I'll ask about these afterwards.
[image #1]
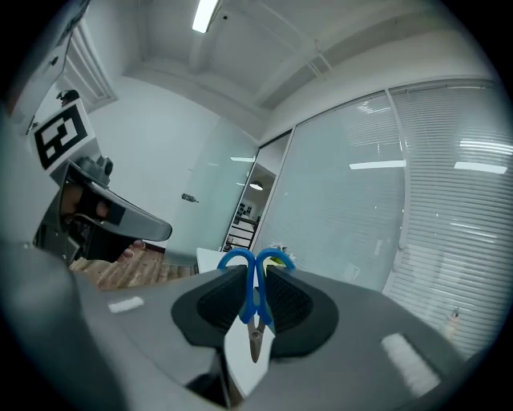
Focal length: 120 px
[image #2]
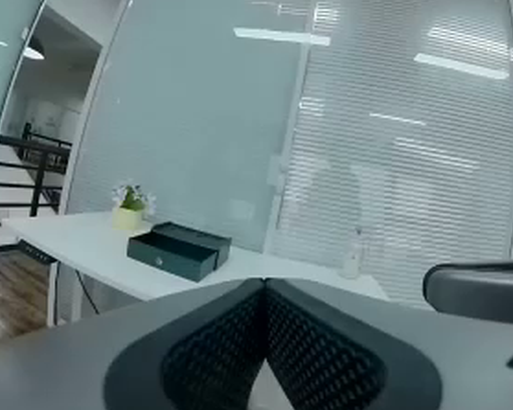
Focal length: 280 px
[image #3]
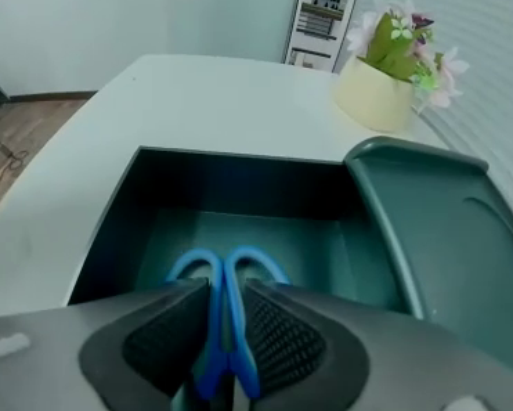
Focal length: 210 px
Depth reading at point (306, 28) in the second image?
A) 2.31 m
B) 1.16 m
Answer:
B
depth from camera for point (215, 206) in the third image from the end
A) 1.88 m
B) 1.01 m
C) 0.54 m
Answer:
A
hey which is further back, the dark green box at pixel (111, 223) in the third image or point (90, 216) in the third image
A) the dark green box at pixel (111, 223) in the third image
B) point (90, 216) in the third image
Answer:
B
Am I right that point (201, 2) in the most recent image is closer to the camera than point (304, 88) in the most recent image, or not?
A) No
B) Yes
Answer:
A
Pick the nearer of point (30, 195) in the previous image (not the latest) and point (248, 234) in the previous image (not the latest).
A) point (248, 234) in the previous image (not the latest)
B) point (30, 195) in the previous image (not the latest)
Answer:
A
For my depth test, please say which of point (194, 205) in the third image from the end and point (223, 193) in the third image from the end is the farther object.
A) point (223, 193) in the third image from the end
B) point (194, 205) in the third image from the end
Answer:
A
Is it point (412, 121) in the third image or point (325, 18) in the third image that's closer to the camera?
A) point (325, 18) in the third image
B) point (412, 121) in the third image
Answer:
B
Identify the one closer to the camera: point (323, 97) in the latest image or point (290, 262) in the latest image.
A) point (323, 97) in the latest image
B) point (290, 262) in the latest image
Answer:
B
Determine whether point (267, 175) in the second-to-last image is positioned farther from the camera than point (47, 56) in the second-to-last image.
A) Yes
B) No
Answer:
B
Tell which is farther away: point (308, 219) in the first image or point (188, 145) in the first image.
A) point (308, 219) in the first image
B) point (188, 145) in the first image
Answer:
B
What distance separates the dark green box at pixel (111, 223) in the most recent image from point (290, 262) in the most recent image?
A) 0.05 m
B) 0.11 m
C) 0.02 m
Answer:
B
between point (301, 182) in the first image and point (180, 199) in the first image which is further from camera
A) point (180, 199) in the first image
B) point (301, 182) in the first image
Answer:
A
